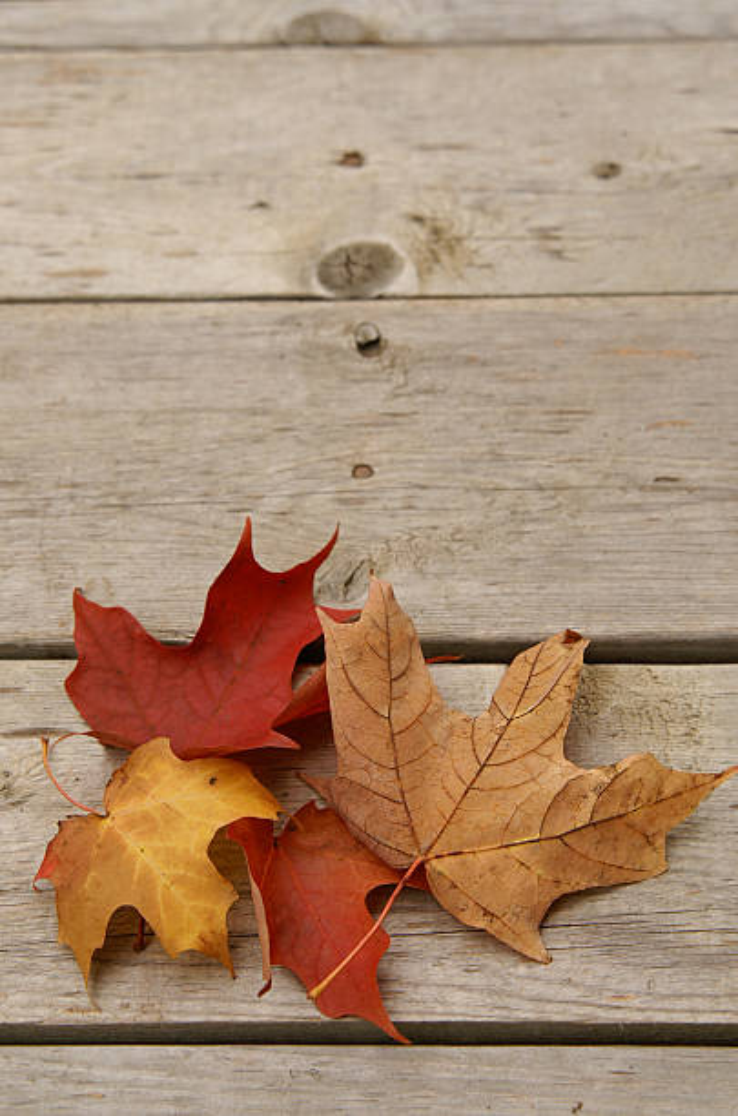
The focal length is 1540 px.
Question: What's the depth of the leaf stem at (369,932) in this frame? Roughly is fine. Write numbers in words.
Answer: five hundred six millimetres

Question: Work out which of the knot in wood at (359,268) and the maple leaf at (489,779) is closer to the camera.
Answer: the maple leaf

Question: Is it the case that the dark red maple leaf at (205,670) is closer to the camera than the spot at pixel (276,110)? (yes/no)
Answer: yes

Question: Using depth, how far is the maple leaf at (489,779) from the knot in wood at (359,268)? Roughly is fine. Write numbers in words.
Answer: two hundred fifty-seven millimetres

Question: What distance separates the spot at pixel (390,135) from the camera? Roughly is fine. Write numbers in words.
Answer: seven hundred one millimetres

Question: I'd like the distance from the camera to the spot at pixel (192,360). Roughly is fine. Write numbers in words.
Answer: six hundred forty-three millimetres

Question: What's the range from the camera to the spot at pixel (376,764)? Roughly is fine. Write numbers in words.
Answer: five hundred fifteen millimetres

